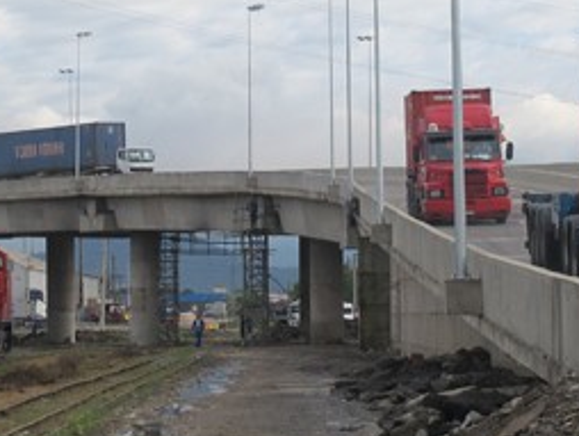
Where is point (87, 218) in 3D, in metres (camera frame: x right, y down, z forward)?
(-9.74, 0.00, 77.37)

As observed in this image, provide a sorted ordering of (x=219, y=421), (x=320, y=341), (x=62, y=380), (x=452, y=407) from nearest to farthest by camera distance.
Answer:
(x=452, y=407)
(x=219, y=421)
(x=62, y=380)
(x=320, y=341)

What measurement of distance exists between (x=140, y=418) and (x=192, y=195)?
47.6m

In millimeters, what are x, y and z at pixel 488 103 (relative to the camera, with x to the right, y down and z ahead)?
(6401, -3662, 51831)

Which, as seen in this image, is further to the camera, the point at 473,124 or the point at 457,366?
the point at 473,124

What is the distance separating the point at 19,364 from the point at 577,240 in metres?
29.1

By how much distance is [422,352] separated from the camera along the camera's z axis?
1547 inches

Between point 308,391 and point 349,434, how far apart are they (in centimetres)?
1175

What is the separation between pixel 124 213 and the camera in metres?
76.3

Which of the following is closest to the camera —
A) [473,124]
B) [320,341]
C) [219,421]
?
[219,421]

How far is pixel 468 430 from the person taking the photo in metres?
18.3

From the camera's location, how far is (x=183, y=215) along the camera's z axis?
74.7 m

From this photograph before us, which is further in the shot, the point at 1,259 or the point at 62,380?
the point at 1,259

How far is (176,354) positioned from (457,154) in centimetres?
3380

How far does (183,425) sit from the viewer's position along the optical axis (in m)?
25.3

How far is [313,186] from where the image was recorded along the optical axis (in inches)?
2539

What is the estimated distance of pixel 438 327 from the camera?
36510mm

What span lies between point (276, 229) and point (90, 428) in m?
47.7

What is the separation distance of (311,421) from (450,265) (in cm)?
645

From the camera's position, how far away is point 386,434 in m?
20.0

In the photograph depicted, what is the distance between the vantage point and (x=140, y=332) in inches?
3124

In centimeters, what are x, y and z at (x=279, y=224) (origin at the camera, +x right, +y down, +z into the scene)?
(-46, 30, 7166)

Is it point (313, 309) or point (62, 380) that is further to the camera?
point (313, 309)
